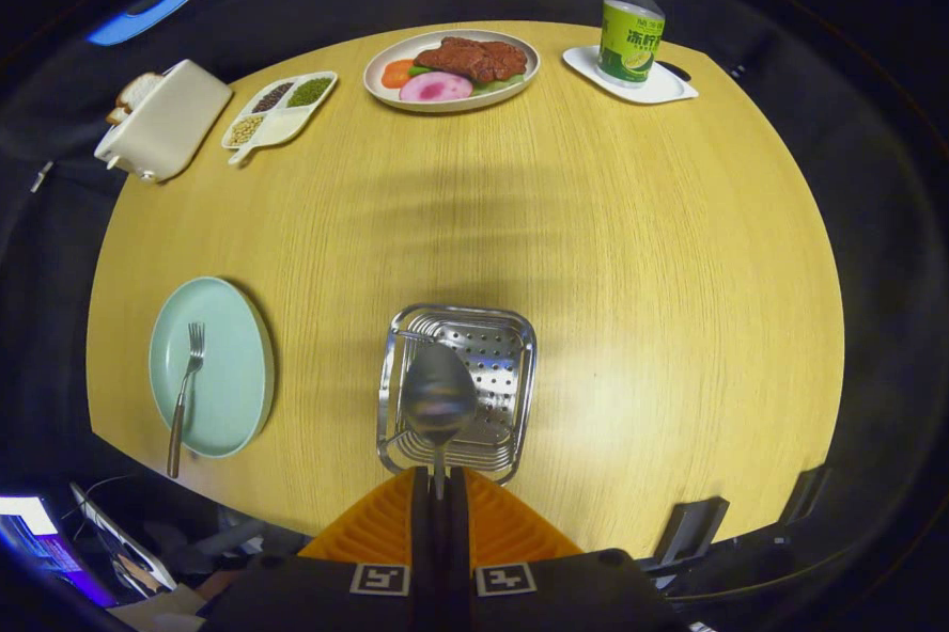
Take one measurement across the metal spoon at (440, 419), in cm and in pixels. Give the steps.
Actual size ≈ 2.8 cm
Edges: (414, 430), (475, 405)
Apparent size = sqrt((475 - 414)^2 + (430 - 405)^2) = 66 px
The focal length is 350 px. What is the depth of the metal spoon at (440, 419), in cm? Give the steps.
Distance = focal length * actual size / apparent size = 350 * 2.8 / 66 = 14.8 cm
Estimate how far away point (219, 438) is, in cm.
30.5
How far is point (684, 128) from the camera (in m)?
0.238
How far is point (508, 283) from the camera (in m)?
0.264
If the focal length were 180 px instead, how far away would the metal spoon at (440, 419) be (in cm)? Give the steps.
Distance = focal length * actual size / apparent size = 180 * 2.8 / 66 = 7.6 cm
